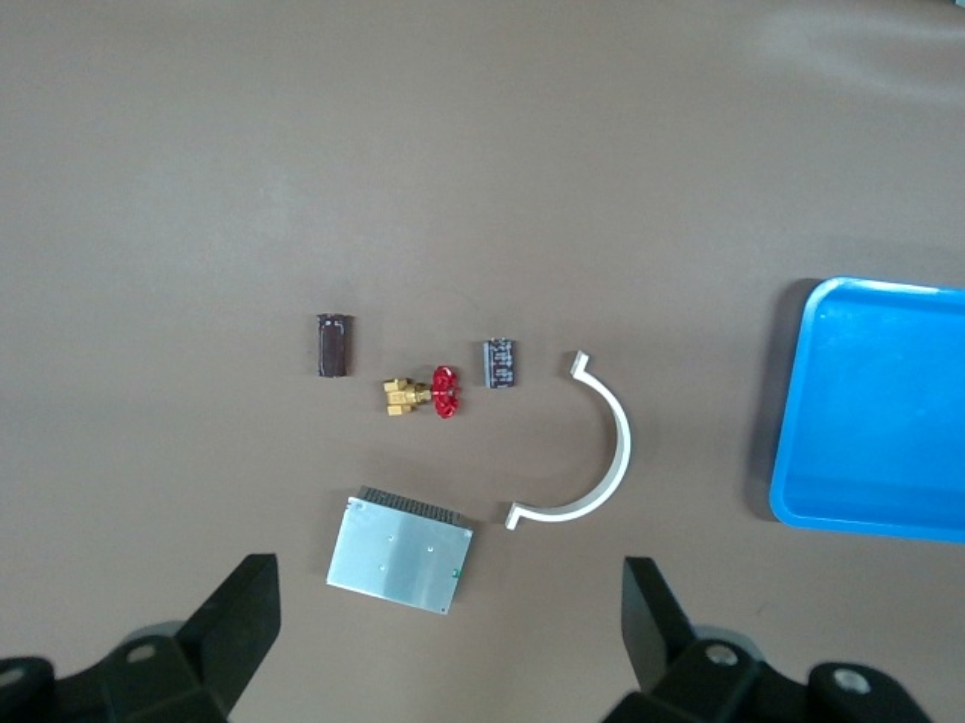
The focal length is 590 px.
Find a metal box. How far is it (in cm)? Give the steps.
Location: (400, 549)
Endpoints: (340, 533), (462, 566)
Size in pixels = √((462 − 340)² + (566 − 533)²) = 126 px
Physical size ≈ 12.9 cm
Depth = focal length × physical size / size in pixels = 590 × 12.9 / 126 = 60.4 cm
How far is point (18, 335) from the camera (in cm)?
59.2
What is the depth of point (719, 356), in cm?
61.2
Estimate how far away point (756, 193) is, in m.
0.590
